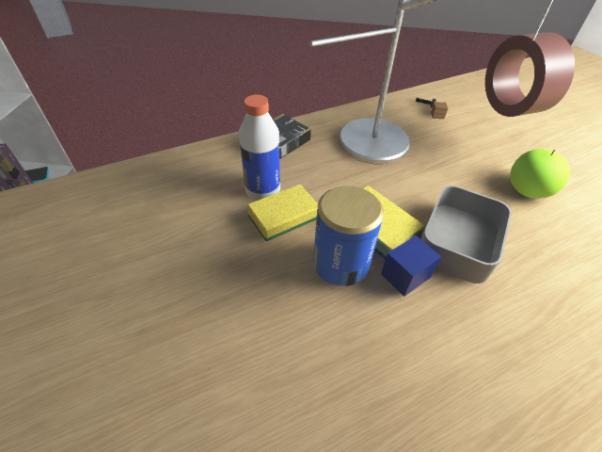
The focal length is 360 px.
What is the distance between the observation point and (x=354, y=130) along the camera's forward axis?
669 mm

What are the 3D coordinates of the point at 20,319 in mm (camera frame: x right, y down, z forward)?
(-326, 109, 424)

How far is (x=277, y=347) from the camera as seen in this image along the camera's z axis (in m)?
0.408

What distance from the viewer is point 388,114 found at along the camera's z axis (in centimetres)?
73.4

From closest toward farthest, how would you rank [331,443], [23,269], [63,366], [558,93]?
1. [331,443]
2. [63,366]
3. [23,269]
4. [558,93]

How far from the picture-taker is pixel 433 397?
14.83 inches

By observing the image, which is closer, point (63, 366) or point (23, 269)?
point (63, 366)

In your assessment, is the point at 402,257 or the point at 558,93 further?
the point at 558,93

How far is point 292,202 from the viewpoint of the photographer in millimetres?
525

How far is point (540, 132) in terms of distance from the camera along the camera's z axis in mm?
704

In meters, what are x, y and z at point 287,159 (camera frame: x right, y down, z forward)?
(-0.024, -0.115, 0.631)

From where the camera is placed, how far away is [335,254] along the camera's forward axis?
0.415 metres

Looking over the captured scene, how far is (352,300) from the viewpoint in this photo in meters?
0.450

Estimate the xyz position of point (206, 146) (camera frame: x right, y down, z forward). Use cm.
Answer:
(-16.8, -14.2, 65.0)

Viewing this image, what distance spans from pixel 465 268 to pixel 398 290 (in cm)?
8.9

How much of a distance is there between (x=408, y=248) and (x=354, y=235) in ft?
0.331

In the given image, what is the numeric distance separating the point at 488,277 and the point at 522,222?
5.38 inches

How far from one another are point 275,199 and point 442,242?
0.802ft

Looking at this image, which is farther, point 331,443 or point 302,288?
point 302,288

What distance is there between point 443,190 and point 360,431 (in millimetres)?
337

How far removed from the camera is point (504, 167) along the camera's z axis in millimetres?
631

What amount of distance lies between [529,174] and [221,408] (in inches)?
20.53

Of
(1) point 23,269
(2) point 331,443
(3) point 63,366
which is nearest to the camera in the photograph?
(2) point 331,443
